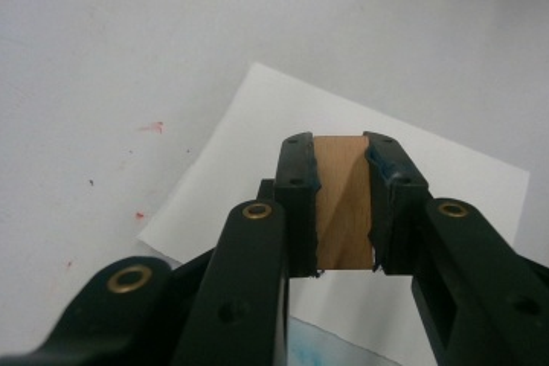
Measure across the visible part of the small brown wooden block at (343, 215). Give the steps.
True size ≈ 4.0 cm
Edge pixels: (340, 135), (345, 269)
Size in the image = √((345 - 340)² + (269 - 135)²) = 134 px
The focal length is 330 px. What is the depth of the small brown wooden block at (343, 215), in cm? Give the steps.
Depth = focal length · true size / size in the image = 330 · 4.0 / 134 = 9.9 cm
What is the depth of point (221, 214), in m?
0.146
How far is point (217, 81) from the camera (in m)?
0.164
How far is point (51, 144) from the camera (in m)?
0.152
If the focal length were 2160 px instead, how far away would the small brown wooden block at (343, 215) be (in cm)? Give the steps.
Depth = focal length · true size / size in the image = 2160 · 4.0 / 134 = 64.5 cm
